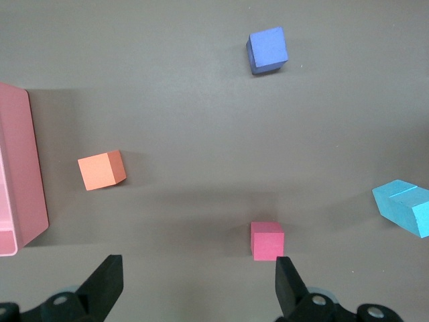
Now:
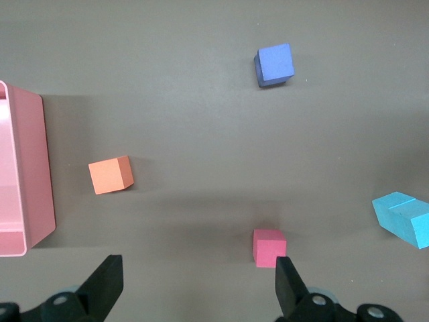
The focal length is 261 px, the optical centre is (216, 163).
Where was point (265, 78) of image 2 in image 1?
[257, 65]
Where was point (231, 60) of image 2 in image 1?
[222, 47]
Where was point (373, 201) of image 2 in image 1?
[373, 190]
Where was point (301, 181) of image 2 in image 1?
[299, 171]
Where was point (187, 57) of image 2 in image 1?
[176, 45]
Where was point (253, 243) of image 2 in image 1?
[250, 236]
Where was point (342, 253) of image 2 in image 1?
[342, 244]
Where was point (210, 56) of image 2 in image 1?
[201, 43]
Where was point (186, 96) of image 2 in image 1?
[177, 87]
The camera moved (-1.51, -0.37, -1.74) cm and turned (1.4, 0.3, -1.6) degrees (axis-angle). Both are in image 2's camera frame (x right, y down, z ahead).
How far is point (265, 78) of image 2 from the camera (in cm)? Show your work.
In image 1: (257, 65)
Lens distortion: small
Without the rotation = (257, 65) rotated by (-1.4, -0.3, 1.6) degrees = (258, 73)
Parallax in x = 258 - 265 = -7 px, too small to triangulate
Estimated depth: about 48.6 cm
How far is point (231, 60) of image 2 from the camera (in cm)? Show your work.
In image 1: (222, 47)
Lens distortion: small
Without the rotation = (222, 47) rotated by (-1.4, -0.3, 1.6) degrees = (224, 55)
Parallax in x = 224 - 231 = -7 px, too small to triangulate
Estimated depth: about 53.6 cm
